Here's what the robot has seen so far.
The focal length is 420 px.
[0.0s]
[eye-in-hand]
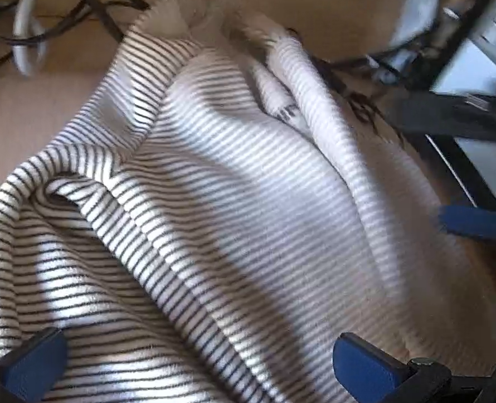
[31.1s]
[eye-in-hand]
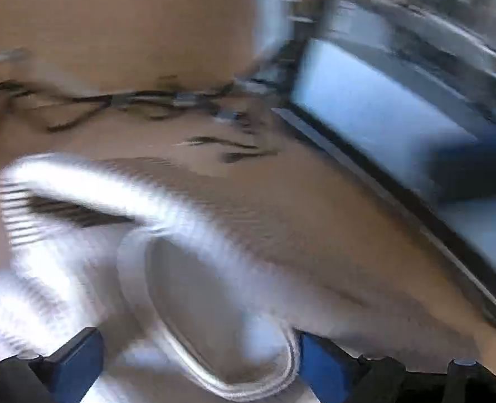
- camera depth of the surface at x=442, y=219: 35.5 centimetres
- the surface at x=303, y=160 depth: 44.6 centimetres
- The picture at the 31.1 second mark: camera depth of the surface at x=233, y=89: 47.0 centimetres
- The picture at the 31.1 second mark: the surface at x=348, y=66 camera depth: 40.5 centimetres
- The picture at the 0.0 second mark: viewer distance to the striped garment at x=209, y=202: 19.2 centimetres
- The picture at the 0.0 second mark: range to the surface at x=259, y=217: 19.6 centimetres
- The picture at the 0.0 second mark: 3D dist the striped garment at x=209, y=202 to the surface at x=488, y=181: 25.9 centimetres
